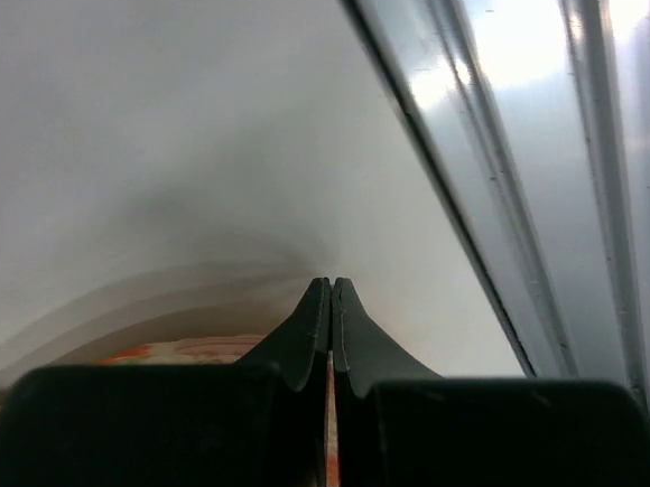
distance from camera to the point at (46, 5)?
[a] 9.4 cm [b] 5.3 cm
a
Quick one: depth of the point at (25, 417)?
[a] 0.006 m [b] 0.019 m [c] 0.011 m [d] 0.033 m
d
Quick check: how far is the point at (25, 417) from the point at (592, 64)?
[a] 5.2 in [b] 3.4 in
a
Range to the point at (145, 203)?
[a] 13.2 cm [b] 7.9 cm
a
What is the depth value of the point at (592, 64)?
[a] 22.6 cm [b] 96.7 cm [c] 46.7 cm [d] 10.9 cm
d
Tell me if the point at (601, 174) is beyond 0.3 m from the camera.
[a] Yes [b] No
b
